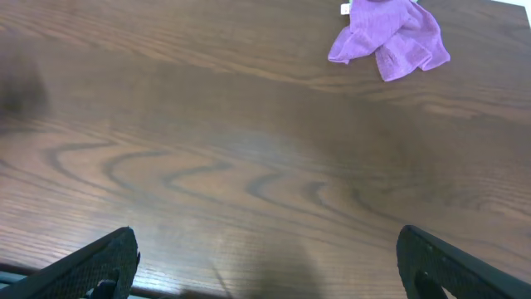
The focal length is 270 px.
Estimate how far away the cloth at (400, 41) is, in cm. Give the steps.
Physical size ≈ 21.4 cm
Edge pixels: (350, 23), (448, 59)
Apparent size = √((448 − 350)² + (59 − 23)²) = 104 px
Distance = focal length × physical size ÷ apparent size = 270 × 21.4 ÷ 104 = 55.6 cm
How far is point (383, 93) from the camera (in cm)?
52.1
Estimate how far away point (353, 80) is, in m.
0.526
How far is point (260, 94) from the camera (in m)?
0.500
